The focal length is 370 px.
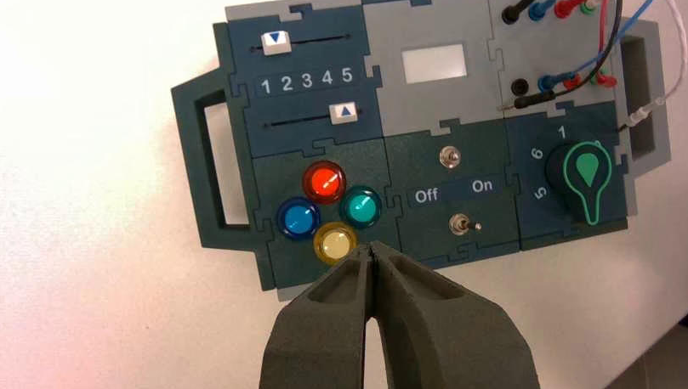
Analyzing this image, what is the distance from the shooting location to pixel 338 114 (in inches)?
10.52

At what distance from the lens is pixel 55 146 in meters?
0.34

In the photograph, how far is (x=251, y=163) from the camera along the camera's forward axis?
0.903 ft

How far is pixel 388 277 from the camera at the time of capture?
105 millimetres

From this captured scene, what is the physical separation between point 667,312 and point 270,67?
51.5 centimetres

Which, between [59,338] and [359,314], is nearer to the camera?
[359,314]

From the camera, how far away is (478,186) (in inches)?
11.71

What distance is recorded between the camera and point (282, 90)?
0.28 metres

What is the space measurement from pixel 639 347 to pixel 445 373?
504 mm

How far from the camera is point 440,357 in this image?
0.07m

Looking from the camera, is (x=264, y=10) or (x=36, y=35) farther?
(x=36, y=35)

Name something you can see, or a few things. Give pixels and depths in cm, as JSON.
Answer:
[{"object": "box", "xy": [427, 160], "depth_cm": 29.1}, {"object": "yellow button", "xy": [335, 240], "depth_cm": 27.7}]

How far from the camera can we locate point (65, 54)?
336 mm

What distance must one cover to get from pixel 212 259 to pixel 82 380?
169mm

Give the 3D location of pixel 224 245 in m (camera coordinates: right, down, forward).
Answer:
(-0.090, 0.038, 0.276)

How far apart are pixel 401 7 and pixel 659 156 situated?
0.846ft

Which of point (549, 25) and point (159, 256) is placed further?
point (159, 256)

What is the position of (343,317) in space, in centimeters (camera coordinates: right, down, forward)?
(0.0, 2.7, 8.1)
